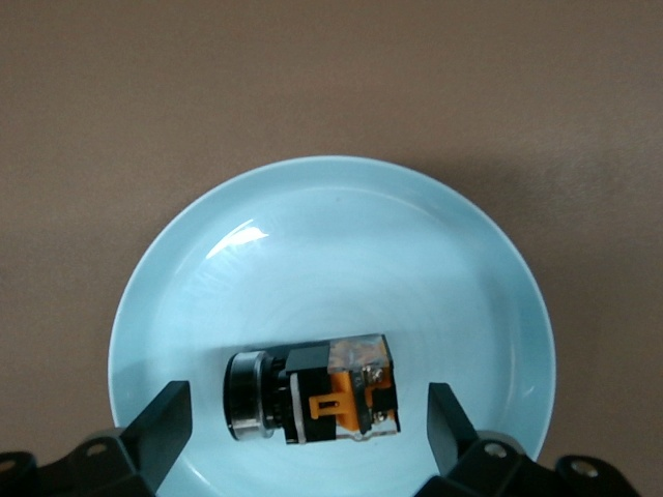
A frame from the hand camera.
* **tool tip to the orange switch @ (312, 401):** 0.6in
